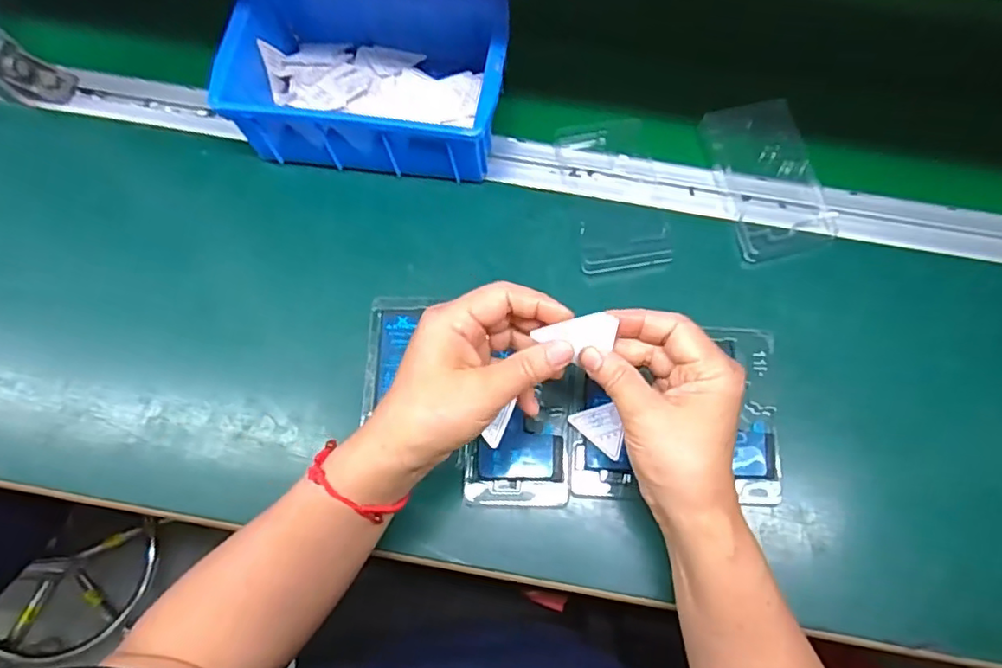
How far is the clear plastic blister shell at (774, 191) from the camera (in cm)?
46.5
